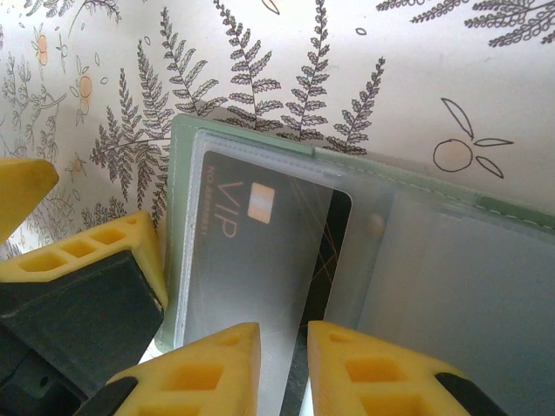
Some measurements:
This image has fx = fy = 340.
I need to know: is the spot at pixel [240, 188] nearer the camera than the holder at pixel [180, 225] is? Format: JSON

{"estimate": true}

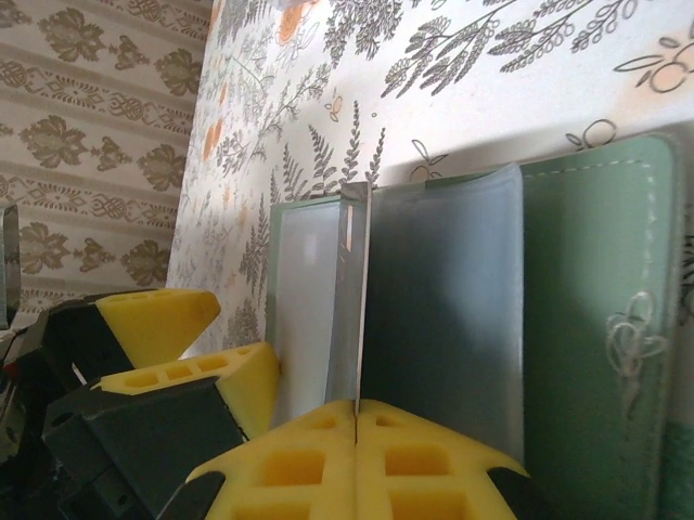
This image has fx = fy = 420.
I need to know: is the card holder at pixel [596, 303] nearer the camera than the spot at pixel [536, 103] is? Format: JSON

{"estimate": true}

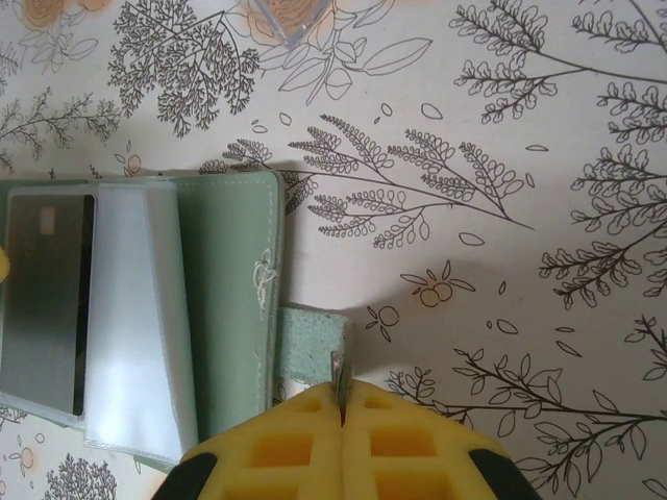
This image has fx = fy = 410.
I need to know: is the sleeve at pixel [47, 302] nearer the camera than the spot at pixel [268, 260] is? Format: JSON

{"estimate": false}

